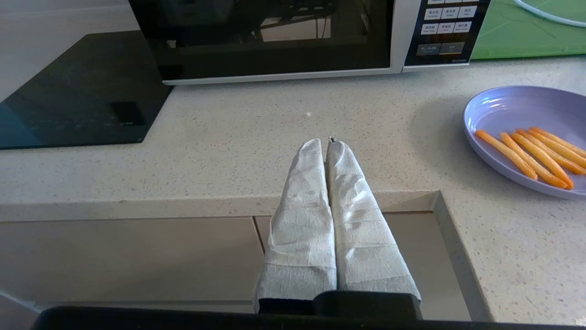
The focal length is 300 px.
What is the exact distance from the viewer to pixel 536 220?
286 millimetres

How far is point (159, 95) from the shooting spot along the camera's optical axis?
0.441 meters

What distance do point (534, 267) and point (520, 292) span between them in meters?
0.030

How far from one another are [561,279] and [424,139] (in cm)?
19.5

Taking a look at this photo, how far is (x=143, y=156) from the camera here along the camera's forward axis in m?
0.363

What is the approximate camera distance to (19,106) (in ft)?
1.496

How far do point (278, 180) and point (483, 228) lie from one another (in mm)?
214

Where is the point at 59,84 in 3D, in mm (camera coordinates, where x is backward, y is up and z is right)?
(-486, 137, -392)

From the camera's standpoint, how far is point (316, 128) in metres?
0.400

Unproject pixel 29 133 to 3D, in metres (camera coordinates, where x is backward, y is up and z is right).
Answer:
(-0.410, 0.047, -0.373)

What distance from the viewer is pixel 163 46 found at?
1.445 ft

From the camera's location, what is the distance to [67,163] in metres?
0.366

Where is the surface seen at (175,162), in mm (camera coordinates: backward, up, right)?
(-356, 5, -144)

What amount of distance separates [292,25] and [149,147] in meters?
0.262

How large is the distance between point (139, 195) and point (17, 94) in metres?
0.356

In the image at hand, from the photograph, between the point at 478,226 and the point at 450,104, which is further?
the point at 450,104

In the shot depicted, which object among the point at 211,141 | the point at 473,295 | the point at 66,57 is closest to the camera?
the point at 473,295

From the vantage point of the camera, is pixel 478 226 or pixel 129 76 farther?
pixel 129 76

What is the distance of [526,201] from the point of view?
0.303 m

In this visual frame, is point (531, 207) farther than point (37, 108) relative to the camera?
No

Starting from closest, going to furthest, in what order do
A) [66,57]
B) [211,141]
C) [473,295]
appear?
[473,295] < [211,141] < [66,57]

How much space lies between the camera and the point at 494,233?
279 mm

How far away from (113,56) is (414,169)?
54.7 centimetres
